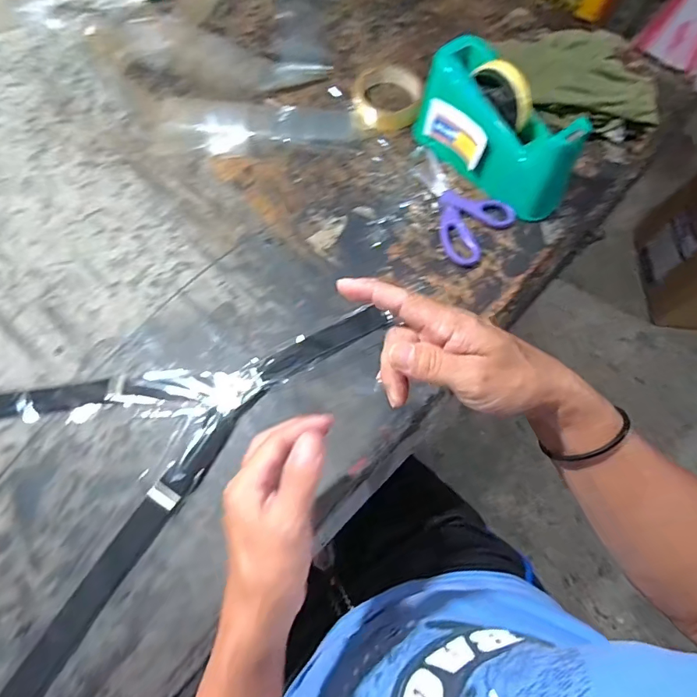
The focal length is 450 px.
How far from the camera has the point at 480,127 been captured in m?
0.486

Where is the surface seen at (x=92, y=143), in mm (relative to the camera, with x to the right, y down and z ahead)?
(-323, -258, 563)

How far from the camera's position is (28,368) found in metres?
0.451

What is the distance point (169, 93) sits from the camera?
1.963 ft

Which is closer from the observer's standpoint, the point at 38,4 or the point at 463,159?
the point at 463,159

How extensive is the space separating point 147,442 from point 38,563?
0.426 feet

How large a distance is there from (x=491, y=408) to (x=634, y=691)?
0.146 m

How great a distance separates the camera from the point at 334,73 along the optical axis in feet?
1.983

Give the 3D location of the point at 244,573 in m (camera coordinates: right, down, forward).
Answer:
(-0.063, 0.135, 0.268)

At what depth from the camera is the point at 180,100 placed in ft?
1.956

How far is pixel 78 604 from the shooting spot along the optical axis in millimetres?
377

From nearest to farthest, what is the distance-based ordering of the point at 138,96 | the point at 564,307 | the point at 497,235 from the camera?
1. the point at 497,235
2. the point at 138,96
3. the point at 564,307

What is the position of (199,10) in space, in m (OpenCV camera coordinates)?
(-0.217, -0.492, 0.649)

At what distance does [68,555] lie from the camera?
15.43 inches

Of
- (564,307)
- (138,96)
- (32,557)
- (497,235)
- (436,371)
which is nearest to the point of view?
(436,371)

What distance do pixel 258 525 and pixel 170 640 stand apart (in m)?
0.191

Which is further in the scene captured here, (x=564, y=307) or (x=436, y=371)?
(x=564, y=307)

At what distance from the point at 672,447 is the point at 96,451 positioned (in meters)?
1.436

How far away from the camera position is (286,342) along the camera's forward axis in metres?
0.472

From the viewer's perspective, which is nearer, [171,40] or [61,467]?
[61,467]

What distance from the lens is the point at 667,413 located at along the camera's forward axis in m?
1.280

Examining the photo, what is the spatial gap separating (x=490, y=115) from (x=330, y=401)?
35.0cm

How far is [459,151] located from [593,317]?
1.002 metres
